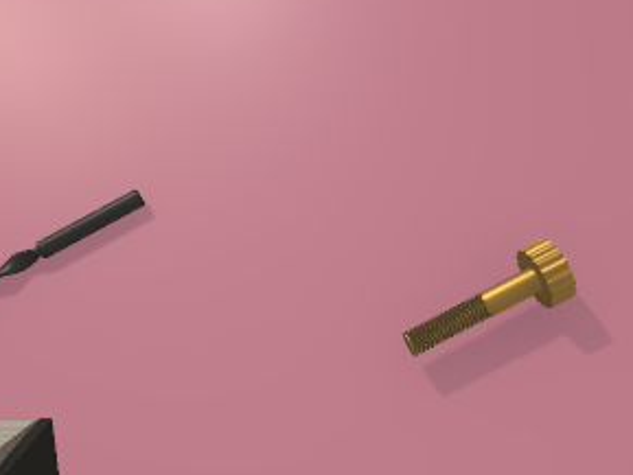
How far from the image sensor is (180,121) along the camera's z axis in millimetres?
272

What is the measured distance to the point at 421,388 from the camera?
0.749 ft

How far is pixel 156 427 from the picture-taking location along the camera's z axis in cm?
23.2

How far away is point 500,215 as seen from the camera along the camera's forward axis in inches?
9.72

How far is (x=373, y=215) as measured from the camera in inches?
9.90

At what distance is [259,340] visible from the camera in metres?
0.24

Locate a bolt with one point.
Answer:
(533, 279)
